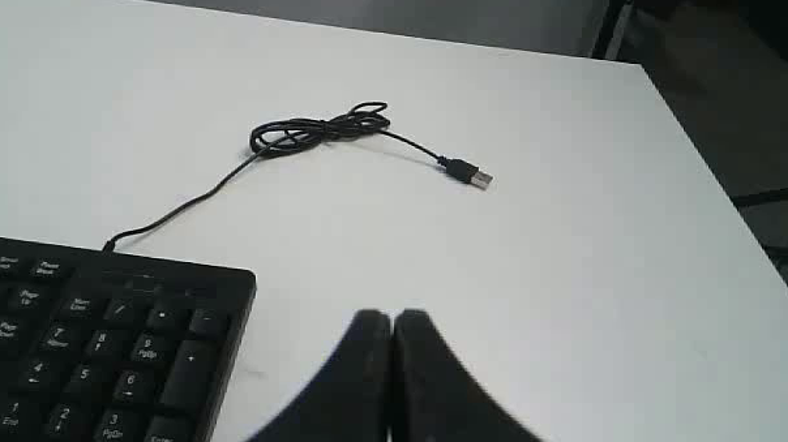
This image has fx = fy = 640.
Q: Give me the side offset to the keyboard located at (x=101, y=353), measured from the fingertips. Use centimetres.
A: 12 to the left
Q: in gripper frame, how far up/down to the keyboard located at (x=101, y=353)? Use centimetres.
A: 8 down
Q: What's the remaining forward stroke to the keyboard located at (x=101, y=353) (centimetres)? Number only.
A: 14
